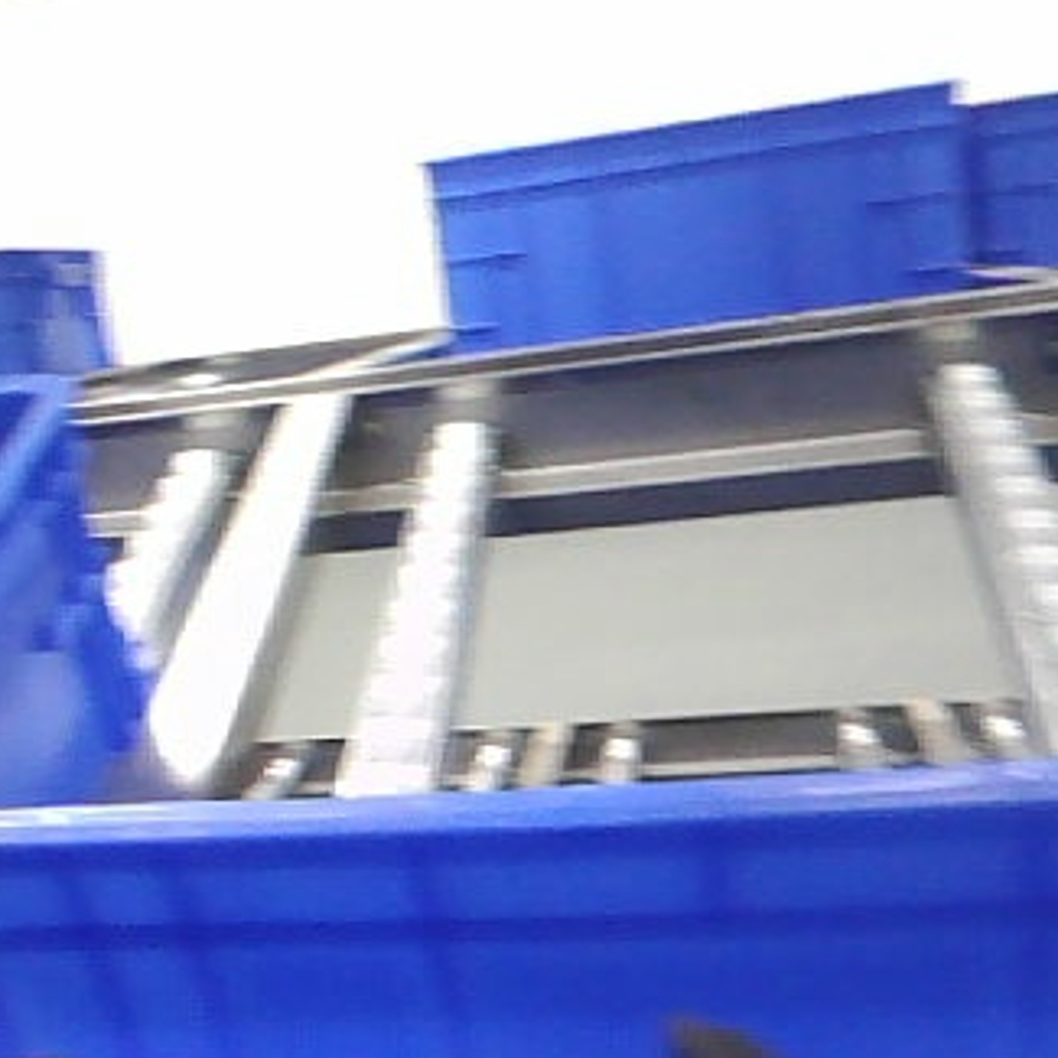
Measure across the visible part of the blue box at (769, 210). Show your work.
Physical span ≈ 42.1 cm
Edge pixels: (444, 256), (964, 184)
Span in the image = √((964 − 444)² + (256 − 184)²) = 525 px
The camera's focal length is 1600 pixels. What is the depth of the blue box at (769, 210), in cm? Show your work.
Depth = focal length × physical span / span in the image = 1600 × 42.1 / 525 = 128.3 cm
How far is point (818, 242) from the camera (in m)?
1.33
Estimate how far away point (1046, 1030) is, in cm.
38.8
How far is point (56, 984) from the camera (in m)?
0.44
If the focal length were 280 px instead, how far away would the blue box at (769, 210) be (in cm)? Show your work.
Depth = focal length × physical span / span in the image = 280 × 42.1 / 525 = 22.5 cm
